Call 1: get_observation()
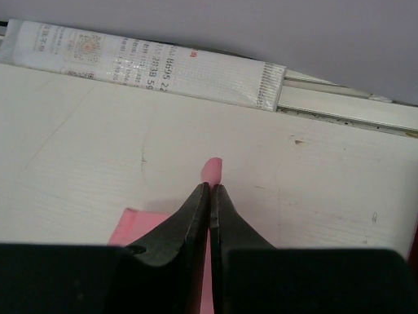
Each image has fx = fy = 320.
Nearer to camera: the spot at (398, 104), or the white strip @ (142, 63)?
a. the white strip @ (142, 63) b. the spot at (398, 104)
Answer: b
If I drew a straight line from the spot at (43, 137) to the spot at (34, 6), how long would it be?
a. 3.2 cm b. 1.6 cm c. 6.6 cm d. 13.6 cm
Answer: d
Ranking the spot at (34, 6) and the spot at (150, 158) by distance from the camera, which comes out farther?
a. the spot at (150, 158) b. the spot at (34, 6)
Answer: b
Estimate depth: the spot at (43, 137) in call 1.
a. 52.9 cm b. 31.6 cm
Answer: b
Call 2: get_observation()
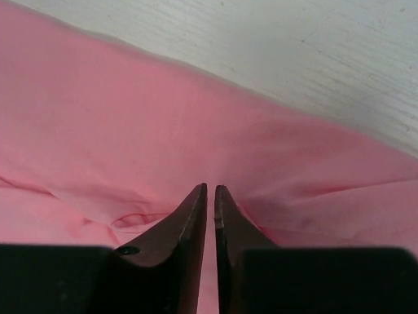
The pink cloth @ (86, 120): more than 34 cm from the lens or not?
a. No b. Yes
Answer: a
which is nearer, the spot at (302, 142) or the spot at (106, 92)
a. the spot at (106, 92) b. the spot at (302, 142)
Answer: b
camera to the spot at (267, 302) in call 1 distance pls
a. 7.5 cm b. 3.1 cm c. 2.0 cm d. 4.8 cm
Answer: b
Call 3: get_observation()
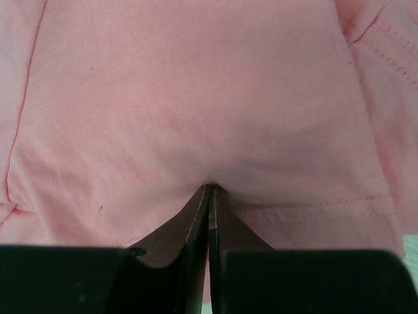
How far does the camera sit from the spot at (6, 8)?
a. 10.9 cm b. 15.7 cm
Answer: b
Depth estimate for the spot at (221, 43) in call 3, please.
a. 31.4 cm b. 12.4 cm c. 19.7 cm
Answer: b
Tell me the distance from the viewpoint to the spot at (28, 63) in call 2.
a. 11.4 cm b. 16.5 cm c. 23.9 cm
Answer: c
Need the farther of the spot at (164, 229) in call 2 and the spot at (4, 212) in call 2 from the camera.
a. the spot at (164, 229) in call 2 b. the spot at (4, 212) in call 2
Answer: b
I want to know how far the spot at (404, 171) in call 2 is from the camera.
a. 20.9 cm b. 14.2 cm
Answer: b
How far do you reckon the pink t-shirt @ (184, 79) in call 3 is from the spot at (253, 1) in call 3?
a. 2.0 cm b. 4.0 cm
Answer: b
